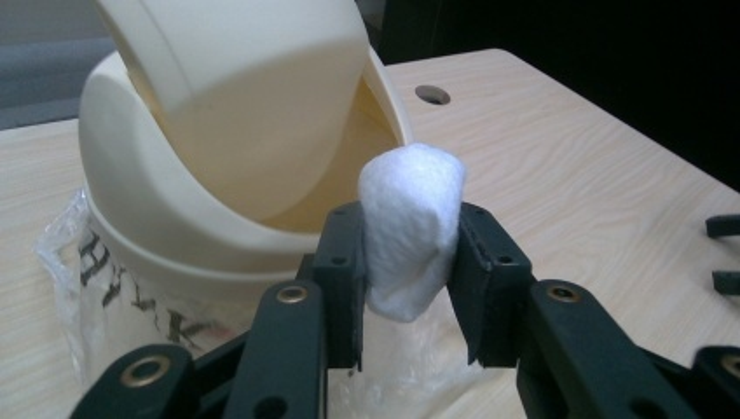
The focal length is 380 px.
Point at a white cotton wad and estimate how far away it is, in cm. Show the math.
Pixel: (412, 178)
Opposite edges: (366, 227), (456, 238)
Apparent size = √((456 − 366)² + (238 − 227)²) = 91 px
True size ≈ 2.2 cm
Depth = focal length × true size ÷ apparent size = 380 × 2.2 ÷ 91 = 9.2 cm
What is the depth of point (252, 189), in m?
0.155
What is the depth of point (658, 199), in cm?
43.5
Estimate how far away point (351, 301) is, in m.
0.076
